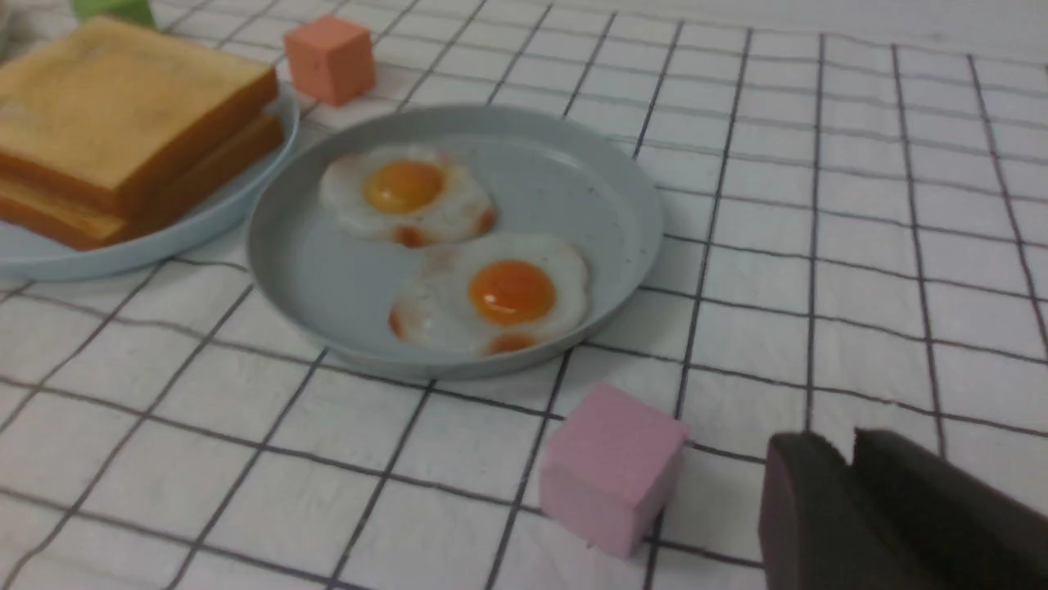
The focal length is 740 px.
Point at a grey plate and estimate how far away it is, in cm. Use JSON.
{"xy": [573, 191], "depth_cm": 37.9}
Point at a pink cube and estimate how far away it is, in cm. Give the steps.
Position in the image: (609, 472)
Edges: (575, 532), (644, 404)
Span in pixels = sqrt((644 - 575)**2 + (532 - 404)**2) = 145 px
Real span ~ 4.7 cm
Distance from the camera = focal length * real span / span in pixels = 740 * 4.7 / 145 = 24.0 cm
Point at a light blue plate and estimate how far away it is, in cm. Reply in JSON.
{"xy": [38, 259], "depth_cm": 31.0}
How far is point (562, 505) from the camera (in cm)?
24.0
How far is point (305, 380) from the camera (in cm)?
29.1
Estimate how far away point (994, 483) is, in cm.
26.2
